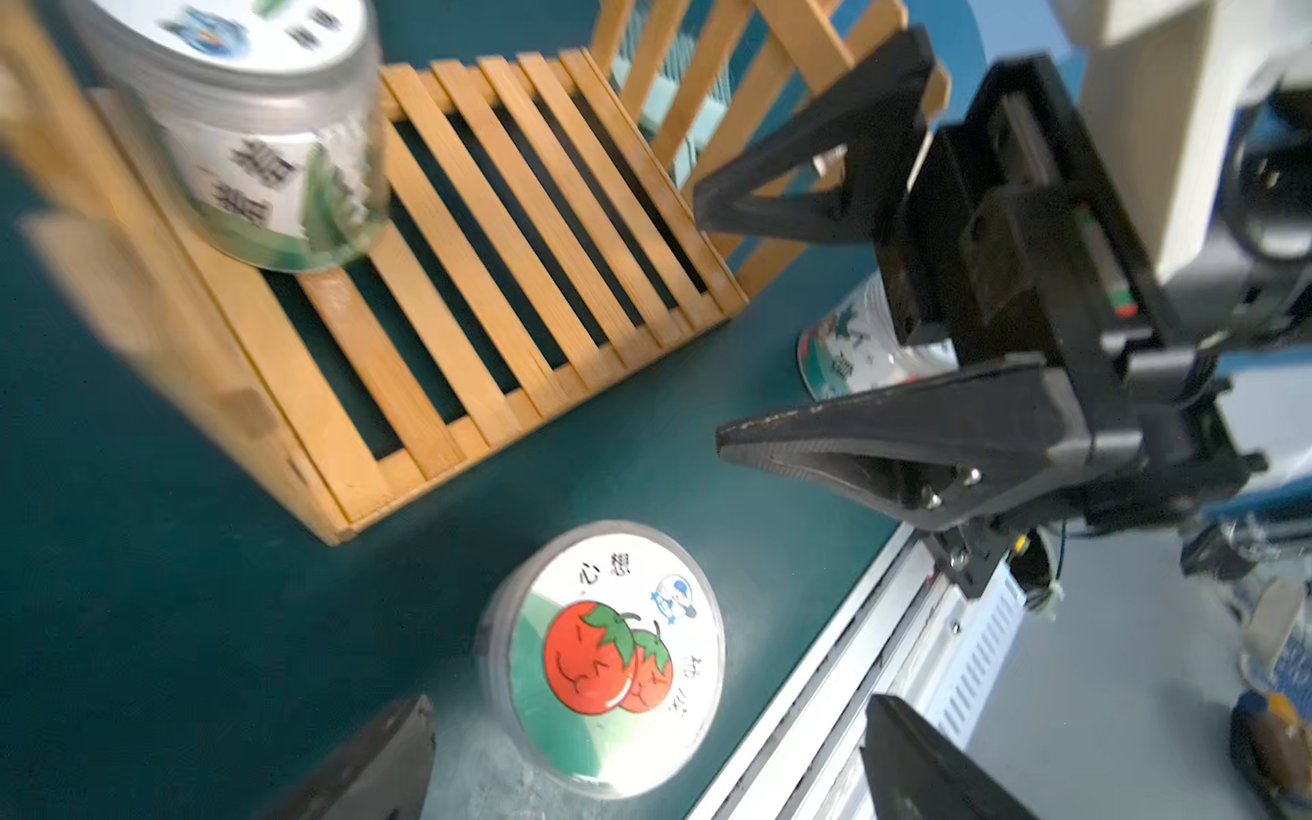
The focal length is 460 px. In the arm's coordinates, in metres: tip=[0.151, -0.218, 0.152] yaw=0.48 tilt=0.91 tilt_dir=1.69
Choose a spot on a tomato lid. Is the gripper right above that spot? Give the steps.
Tomato lid: at (604, 659)
Where the gripper would land: (570, 682)
Error right in the picture ≈ 0.011 m
Error up in the picture ≈ 0.006 m
Picture right, in the arm's axes = (cos(yaw), sin(yaw)) = (cos(0.48), sin(0.48)) = (0.887, 0.462)
Picture up, in the arm's axes = (-sin(yaw), cos(yaw)) = (-0.462, 0.887)
Move = error right * picture right + error up * picture up = 0.011 * (0.887, 0.462) + 0.006 * (-0.462, 0.887) = (0.007, 0.010) m
Goal = tip + move = (0.151, -0.218) + (0.007, 0.010) = (0.158, -0.208) m
Distance to move = sqrt(0.007^2 + 0.010^2) = 0.012 m
Lined up (within 0.02 m)? 0.012 < 0.02, so yes
